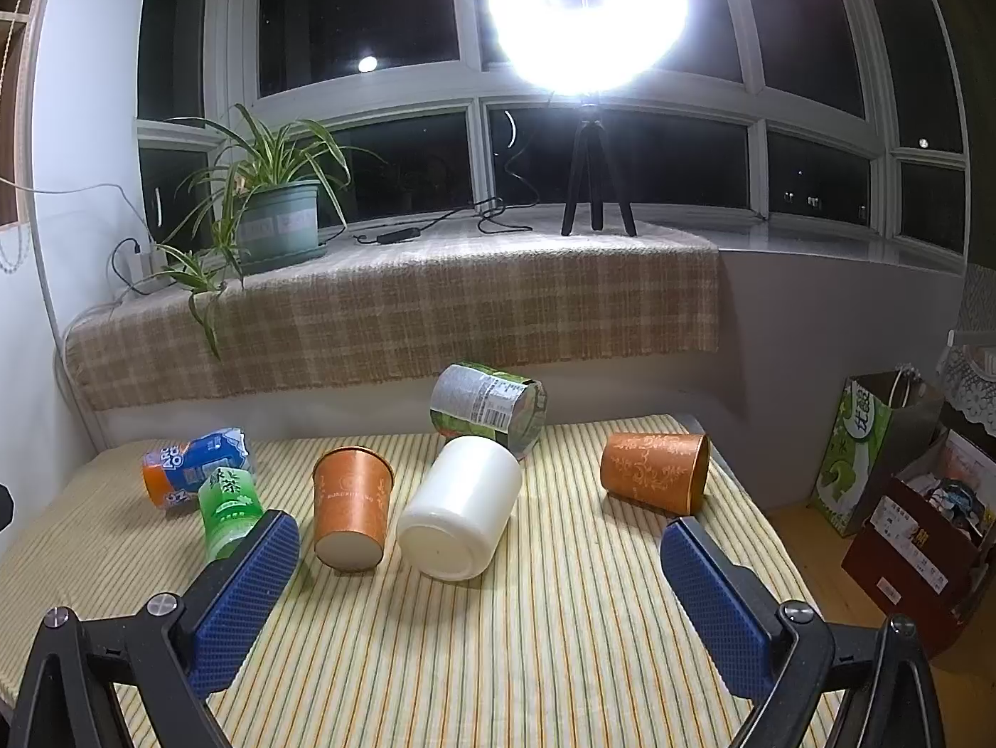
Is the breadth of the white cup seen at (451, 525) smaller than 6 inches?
Yes.

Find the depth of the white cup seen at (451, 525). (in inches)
10.8

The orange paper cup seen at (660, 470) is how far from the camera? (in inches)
12.6

